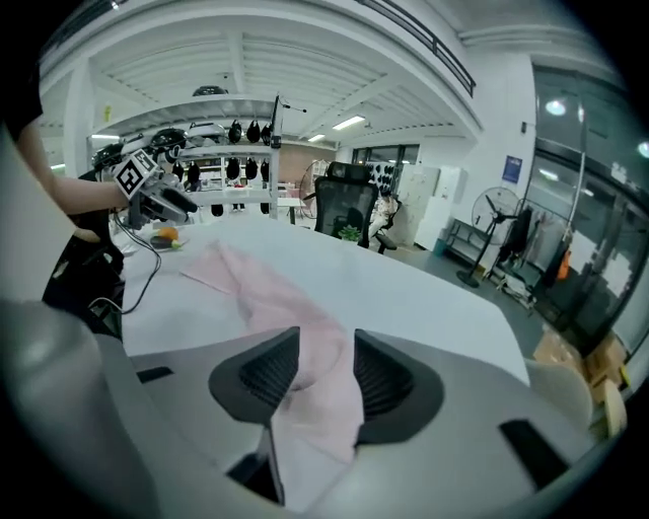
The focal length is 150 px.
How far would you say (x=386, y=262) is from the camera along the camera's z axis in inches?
19.29

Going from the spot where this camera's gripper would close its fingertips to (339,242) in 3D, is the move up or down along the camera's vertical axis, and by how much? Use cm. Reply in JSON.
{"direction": "up", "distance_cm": 10.9}

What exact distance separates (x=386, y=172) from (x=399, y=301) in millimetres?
5202

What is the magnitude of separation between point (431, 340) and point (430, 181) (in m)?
3.35

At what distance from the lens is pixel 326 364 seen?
20.0cm

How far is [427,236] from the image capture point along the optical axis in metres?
2.67

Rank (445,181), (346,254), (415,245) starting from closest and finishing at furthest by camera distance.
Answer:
(346,254), (445,181), (415,245)

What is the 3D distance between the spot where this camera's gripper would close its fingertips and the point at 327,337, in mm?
158

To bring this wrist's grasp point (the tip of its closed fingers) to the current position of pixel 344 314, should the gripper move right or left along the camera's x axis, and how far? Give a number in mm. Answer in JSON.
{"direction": "right", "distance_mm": 43}

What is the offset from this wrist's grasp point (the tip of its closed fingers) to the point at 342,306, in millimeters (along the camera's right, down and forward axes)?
(41, 49, 199)

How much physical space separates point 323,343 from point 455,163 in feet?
12.51

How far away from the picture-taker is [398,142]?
135.69 inches

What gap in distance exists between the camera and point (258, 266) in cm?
39.0

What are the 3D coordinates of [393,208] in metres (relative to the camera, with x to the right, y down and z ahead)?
(1.465, -1.057, 3.053)

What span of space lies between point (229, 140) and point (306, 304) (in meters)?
1.89

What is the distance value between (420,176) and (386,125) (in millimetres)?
1890

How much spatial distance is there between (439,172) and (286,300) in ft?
11.49

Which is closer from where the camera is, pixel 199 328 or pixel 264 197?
pixel 199 328

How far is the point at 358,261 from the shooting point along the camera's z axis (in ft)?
1.56

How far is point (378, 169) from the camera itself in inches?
182.90

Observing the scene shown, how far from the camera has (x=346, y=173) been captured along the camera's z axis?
1.14m

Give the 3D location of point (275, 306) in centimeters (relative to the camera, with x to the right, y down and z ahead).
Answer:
(-9.9, 9.7, 28.5)

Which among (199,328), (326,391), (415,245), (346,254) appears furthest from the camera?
(415,245)

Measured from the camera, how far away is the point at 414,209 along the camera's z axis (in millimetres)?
2922

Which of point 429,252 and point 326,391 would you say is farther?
point 429,252

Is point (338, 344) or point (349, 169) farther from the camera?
point (349, 169)

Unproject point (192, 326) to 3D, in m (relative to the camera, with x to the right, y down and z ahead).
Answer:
(-0.239, 0.125, 0.208)
